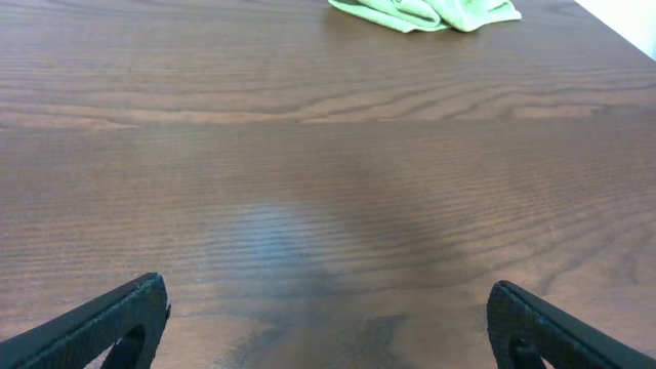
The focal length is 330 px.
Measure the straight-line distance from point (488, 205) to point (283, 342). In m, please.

0.19 metres

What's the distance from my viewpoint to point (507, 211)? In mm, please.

270 millimetres

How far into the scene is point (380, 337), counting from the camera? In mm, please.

202 millimetres

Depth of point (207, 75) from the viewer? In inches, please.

13 inches

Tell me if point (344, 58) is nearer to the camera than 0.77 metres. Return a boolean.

true

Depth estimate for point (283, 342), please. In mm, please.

195 millimetres

